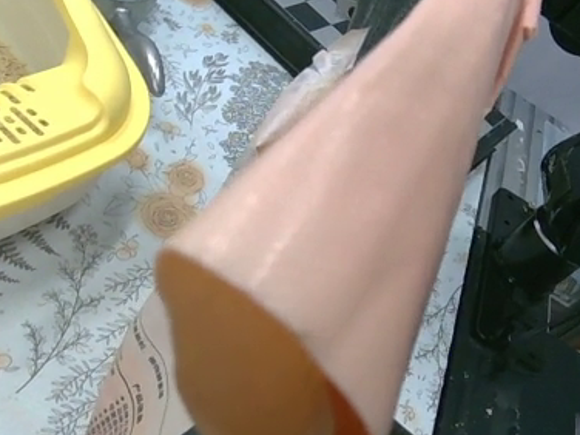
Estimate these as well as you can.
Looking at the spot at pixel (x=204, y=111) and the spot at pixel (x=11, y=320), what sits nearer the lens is the spot at pixel (x=11, y=320).
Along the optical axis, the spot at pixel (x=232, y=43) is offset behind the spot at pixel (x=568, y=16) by 10 inches.
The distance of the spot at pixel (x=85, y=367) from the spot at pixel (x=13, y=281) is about 3 inches.
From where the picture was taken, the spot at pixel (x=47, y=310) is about 14 inches away.
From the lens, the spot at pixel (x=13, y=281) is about 14 inches away.
